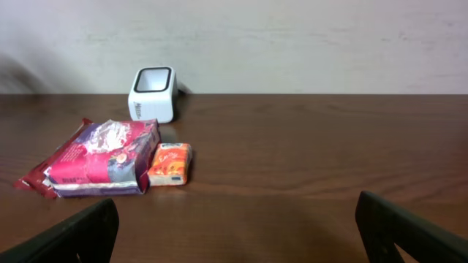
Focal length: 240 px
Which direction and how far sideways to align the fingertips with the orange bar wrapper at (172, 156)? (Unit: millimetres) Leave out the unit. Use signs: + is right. -87
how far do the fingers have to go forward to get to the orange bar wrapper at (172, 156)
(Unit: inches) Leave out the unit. 8.8
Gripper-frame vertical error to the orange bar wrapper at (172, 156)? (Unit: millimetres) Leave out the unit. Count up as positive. -106
